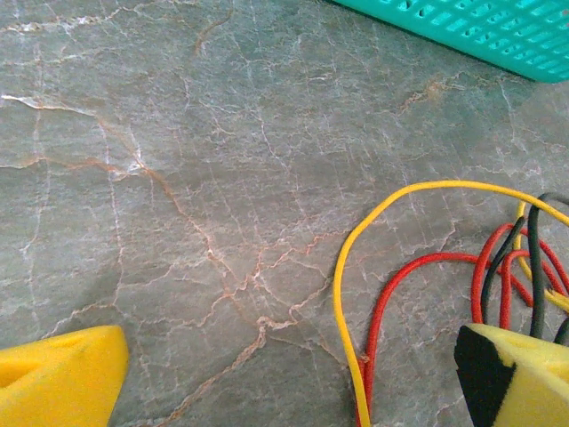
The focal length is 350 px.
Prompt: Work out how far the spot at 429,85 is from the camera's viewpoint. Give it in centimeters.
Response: Somewhere near 18.3 centimetres.

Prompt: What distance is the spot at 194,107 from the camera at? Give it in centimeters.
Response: It's 12.5 centimetres away.

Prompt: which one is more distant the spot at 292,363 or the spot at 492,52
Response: That's the spot at 492,52.

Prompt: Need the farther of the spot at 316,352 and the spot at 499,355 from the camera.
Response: The spot at 316,352 is the farther one.

